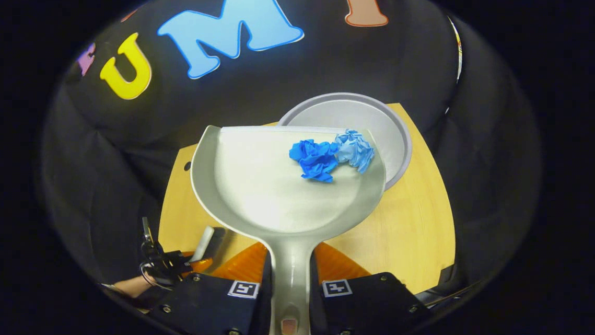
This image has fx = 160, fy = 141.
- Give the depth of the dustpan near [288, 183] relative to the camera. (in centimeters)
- about 16.9 cm
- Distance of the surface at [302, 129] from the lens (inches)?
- about 7.7 in
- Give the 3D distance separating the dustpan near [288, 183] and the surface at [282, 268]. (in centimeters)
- about 10.1 cm
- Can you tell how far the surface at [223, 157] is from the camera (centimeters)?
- about 17.8 cm
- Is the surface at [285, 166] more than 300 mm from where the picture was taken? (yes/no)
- no
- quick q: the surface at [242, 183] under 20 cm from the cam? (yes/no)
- yes
